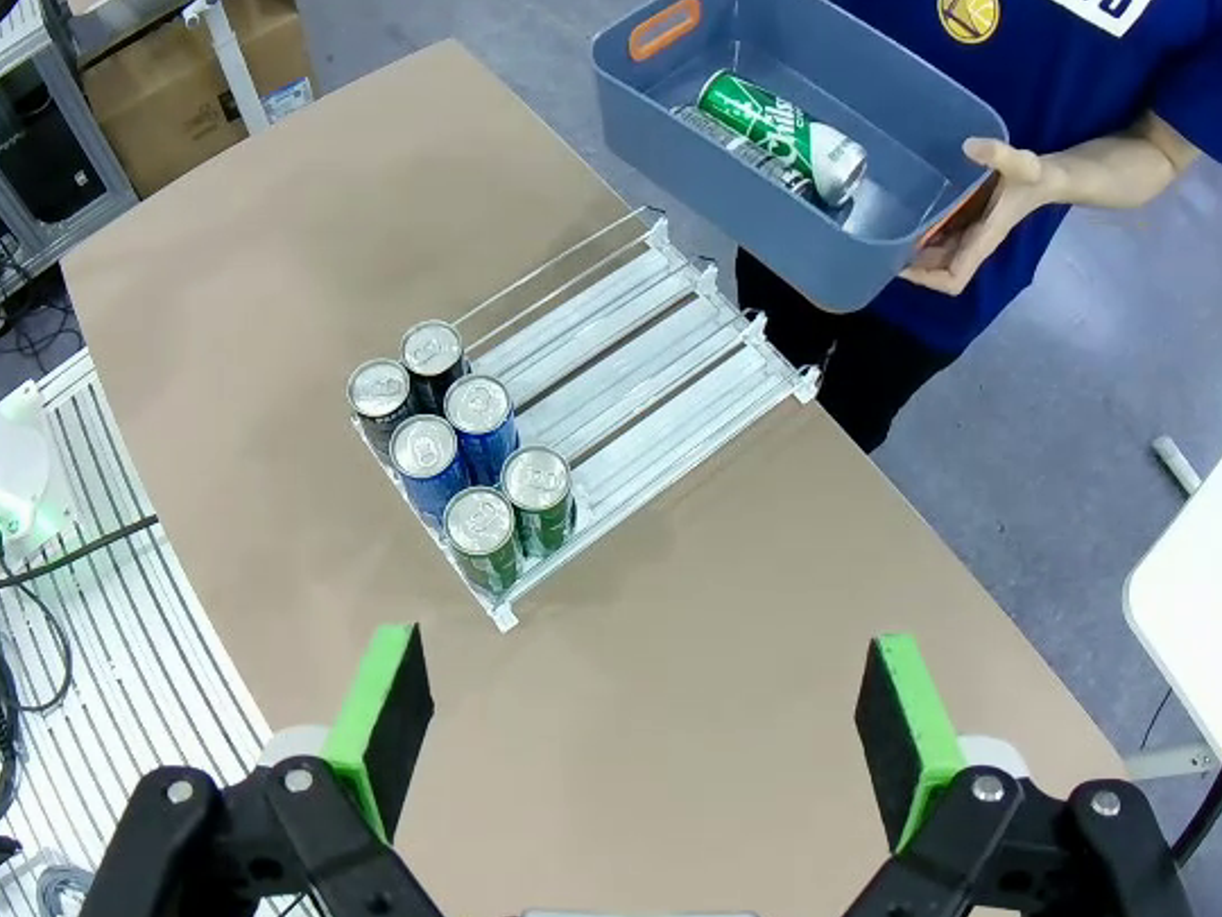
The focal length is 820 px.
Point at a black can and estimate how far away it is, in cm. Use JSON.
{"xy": [433, 352], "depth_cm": 65.0}
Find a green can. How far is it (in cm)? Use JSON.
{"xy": [815, 148], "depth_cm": 55.7}
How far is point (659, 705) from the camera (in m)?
0.66
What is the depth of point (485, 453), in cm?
63.8
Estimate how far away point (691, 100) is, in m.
0.67
